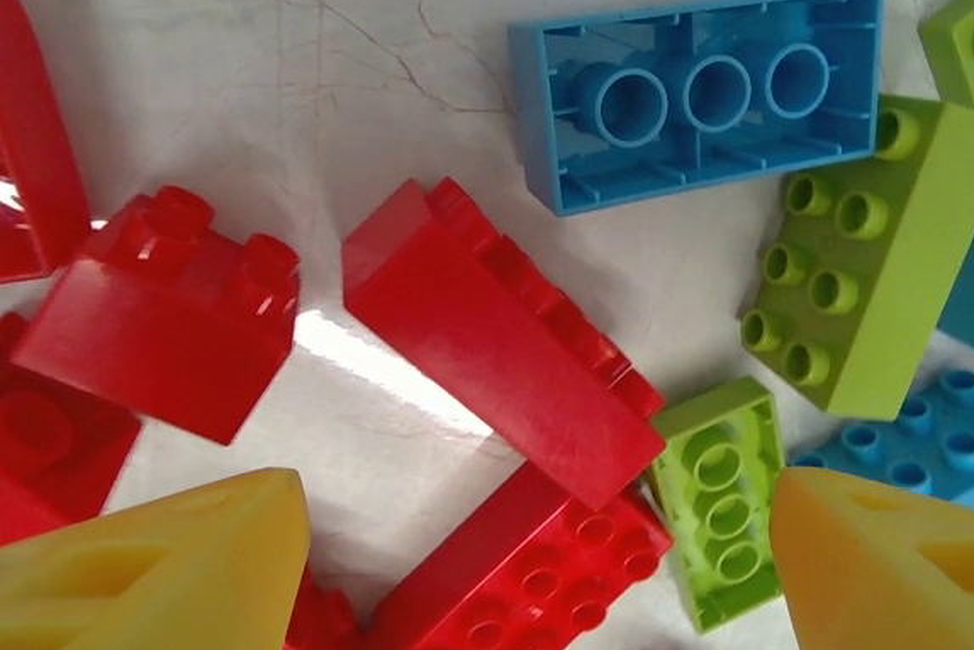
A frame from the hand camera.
**Pick the item nearer the photo's left edge: the blue brick @ [657, 100] or the lime brick @ [861, 265]?**
the blue brick

**If this image were rotated 180 degrees, on which side of the blue brick @ [657, 100] would the lime brick @ [861, 265] be, left or right?**
left

**Sorting by position in the frame with the lowest in the image listed first, which of the blue brick @ [657, 100] or the lime brick @ [861, 265] comes first?**
the lime brick

